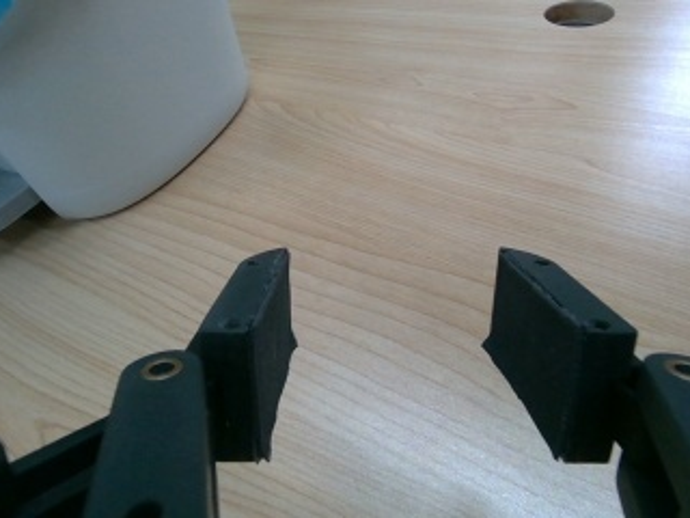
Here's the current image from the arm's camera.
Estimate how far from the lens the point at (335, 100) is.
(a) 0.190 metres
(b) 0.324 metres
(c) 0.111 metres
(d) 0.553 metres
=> (b) 0.324 metres
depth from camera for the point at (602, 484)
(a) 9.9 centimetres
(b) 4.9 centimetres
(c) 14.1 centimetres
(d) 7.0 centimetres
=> (c) 14.1 centimetres
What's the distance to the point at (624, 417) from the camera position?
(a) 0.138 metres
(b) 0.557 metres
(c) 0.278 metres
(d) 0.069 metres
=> (d) 0.069 metres
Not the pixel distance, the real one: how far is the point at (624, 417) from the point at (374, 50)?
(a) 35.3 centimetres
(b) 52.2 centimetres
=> (a) 35.3 centimetres
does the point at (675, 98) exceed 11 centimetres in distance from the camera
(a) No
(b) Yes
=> (b) Yes
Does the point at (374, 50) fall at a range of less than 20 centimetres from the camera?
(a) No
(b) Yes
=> (a) No
